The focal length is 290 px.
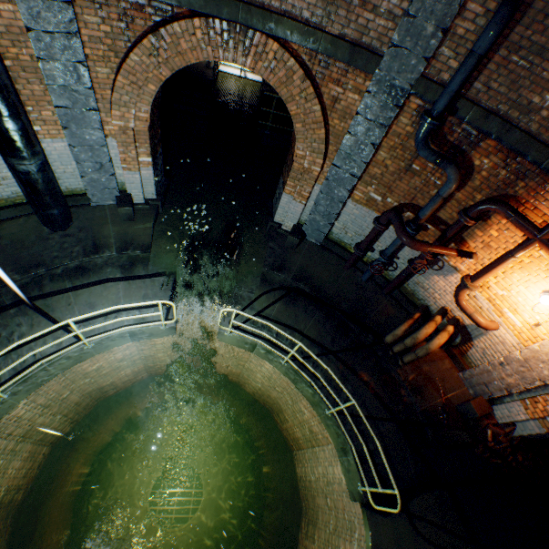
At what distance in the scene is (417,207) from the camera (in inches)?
247

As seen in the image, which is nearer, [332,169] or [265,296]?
[332,169]

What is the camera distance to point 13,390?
17.5 feet

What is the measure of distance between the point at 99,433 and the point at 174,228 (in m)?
9.39

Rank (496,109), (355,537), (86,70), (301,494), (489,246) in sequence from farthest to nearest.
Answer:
(301,494)
(355,537)
(489,246)
(86,70)
(496,109)

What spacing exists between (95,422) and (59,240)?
7284 mm

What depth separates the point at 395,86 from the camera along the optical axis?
191 inches

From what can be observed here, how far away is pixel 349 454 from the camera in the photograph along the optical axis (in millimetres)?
6083

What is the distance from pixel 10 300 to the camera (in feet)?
19.8

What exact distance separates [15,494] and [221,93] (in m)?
15.2

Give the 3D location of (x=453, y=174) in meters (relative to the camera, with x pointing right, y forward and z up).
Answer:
(3.22, 5.14, 1.80)

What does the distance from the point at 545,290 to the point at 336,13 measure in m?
6.00

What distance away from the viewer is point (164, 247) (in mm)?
7634

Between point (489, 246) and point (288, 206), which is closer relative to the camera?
point (489, 246)

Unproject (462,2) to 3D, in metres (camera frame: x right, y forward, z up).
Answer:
(2.59, 3.91, 3.76)

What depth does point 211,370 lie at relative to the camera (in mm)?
10434

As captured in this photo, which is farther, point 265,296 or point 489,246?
point 265,296

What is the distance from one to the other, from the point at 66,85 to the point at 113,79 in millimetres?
767

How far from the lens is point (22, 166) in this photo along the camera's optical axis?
5339 millimetres

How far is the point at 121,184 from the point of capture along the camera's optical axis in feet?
23.5

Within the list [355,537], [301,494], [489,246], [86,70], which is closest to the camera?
[86,70]

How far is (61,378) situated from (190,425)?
9762 mm

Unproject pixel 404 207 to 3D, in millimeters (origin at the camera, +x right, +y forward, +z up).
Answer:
(2915, 6438, 1515)
